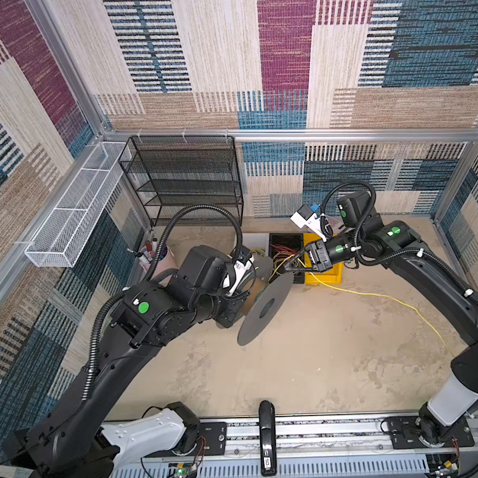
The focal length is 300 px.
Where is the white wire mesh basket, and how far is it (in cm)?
(62, 238), 71.8 cm
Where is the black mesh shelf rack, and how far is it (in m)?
(165, 171), 1.085 m
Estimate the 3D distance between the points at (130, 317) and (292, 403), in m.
0.56
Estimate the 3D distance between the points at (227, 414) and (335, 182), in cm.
85.7
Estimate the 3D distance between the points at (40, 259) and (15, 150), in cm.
23.9
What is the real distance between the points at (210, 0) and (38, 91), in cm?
46.2
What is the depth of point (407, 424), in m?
0.76
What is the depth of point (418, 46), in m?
0.80
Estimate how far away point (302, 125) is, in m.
0.97
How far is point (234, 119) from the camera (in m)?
0.95
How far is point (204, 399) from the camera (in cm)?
80.7
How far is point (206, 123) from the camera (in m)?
0.95
